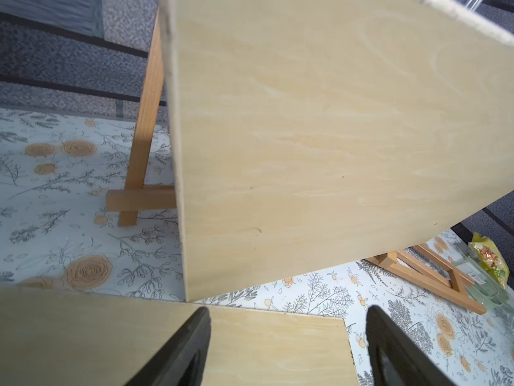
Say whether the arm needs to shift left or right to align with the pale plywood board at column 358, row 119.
Should be right.
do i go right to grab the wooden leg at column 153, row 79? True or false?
false
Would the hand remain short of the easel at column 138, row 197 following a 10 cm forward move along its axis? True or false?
true
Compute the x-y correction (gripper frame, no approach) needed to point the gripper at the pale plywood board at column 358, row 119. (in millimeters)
Shift 35 mm right and 70 mm up.
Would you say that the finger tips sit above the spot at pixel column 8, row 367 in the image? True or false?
True.
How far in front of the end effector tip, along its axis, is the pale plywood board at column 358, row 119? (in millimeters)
Looks like 47 mm.
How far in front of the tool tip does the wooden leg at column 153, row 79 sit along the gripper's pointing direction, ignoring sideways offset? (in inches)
8.2 in or so.
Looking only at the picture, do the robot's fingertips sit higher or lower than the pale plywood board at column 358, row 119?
In the picture, the robot's fingertips appear lower than the pale plywood board at column 358, row 119.
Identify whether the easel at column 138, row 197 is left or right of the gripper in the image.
Left, I think.
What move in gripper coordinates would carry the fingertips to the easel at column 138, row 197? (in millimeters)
The gripper should go 177 mm left, 35 mm down and 166 mm forward.
